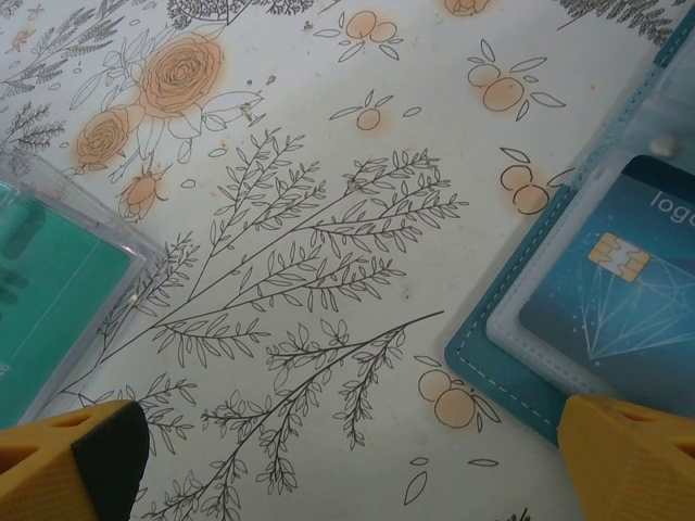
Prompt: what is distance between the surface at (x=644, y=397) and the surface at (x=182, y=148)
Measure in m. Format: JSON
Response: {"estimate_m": 0.164}

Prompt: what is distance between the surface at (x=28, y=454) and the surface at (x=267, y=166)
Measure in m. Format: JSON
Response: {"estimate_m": 0.106}

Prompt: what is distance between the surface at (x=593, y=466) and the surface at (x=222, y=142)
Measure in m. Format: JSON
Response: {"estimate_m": 0.148}

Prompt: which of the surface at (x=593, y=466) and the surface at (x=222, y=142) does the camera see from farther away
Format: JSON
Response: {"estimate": "surface at (x=222, y=142)"}

